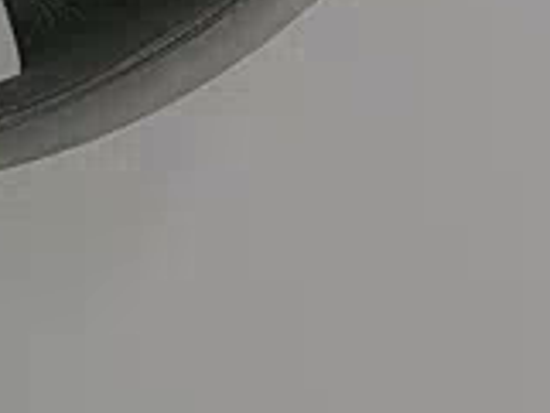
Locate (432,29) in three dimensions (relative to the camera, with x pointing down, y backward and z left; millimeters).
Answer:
(-64, -266, -56)

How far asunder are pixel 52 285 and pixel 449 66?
16.4 centimetres

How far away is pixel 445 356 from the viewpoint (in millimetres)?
281

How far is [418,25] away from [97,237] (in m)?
0.139

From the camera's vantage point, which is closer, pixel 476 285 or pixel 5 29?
pixel 5 29

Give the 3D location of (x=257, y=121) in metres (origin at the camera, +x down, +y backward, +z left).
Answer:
(-0.031, -0.265, 0.007)

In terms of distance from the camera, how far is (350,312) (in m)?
0.276

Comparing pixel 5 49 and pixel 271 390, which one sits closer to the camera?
pixel 5 49

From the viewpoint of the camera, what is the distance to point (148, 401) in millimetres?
274

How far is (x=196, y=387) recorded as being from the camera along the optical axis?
27.5cm

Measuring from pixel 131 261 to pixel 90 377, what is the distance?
1.80 inches

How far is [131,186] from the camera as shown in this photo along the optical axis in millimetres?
264

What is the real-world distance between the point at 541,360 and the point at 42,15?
224mm

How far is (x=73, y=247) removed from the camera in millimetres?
265

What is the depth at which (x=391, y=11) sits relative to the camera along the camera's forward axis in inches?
10.40

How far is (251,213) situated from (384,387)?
0.265 ft

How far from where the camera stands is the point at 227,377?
275 mm

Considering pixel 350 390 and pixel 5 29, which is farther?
pixel 350 390

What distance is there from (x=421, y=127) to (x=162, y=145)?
94 millimetres

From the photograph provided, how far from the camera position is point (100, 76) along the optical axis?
11.7cm

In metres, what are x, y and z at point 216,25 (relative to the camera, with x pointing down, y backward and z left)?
(-0.029, -0.117, 0.009)
